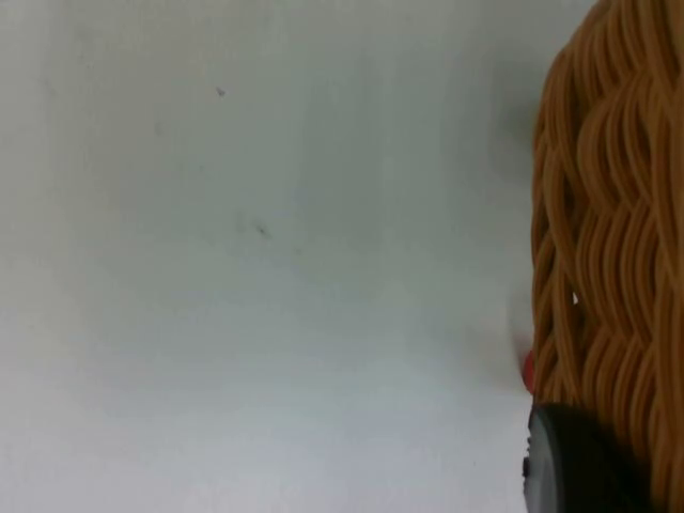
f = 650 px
**Question:** I need the actual distance from the spot at pixel (124, 266) to the spot at pixel (158, 439), not the on-screen one. Answer in inches. Roughly is fine. Number only.
**Answer:** 3

**Question:** In terms of distance to the camera, which is greater: the spot at pixel (291, 127) or the spot at pixel (50, 285)?
**Answer:** spot at pixel (291, 127)

**Question:** Report the depth value at the spot at pixel (124, 266). Answer in inches. Roughly is fine. Number only.
**Answer:** 10

**Question:** Quick one: depth of the spot at pixel (206, 415) in inches? Roughly is fine. Number only.
**Answer:** 11

**Question:** What's the distance to the spot at pixel (149, 149) from the camera position in inches? Roughly is fine. Number only.
**Answer:** 10

**Question:** Say the depth of the spot at pixel (158, 439). Answer in inches. Roughly is fine. Number only.
**Answer:** 10

